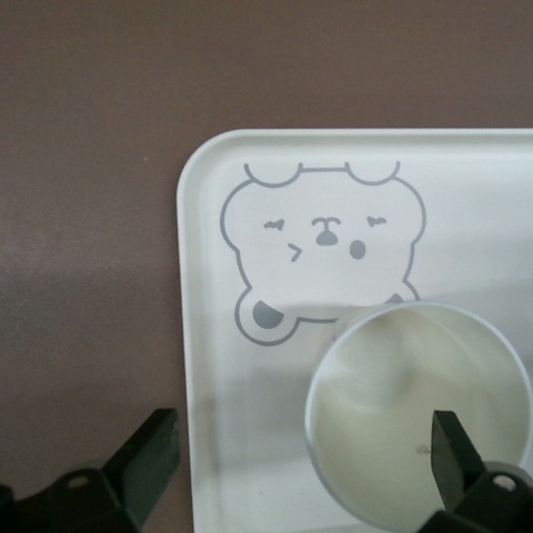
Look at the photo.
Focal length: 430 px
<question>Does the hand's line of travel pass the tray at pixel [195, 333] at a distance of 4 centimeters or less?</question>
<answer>nope</answer>
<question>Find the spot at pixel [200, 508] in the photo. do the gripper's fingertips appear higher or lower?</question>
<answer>higher</answer>
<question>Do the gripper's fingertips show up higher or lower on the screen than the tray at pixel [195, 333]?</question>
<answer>lower</answer>
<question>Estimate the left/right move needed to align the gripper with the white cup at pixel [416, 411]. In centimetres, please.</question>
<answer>right 5.2</answer>
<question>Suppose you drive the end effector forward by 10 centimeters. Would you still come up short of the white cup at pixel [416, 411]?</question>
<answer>nope</answer>
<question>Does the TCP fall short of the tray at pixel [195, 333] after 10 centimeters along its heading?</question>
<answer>nope</answer>
